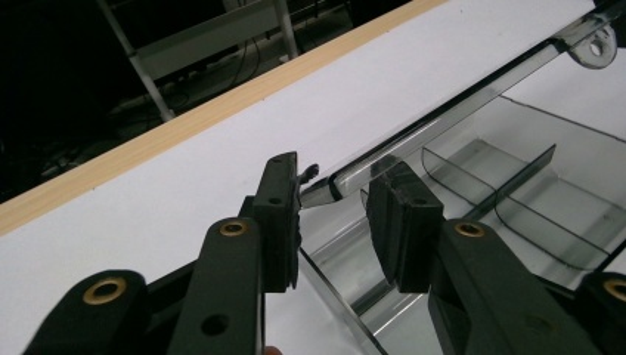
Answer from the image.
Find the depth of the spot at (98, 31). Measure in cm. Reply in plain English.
The estimated depth of the spot at (98, 31) from the camera is 160.4 centimetres.

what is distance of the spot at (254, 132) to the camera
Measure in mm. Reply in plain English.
The spot at (254, 132) lies at roughly 334 millimetres from the camera.

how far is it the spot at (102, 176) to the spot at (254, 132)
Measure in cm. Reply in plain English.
The direct distance between the spot at (102, 176) and the spot at (254, 132) works out to 19.0 centimetres.

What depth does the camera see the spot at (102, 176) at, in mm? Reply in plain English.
The z-distance from the camera to the spot at (102, 176) is 367 millimetres.

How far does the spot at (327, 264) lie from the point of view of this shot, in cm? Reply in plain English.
The range from the camera to the spot at (327, 264) is 21.0 centimetres.

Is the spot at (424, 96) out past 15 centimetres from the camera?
yep

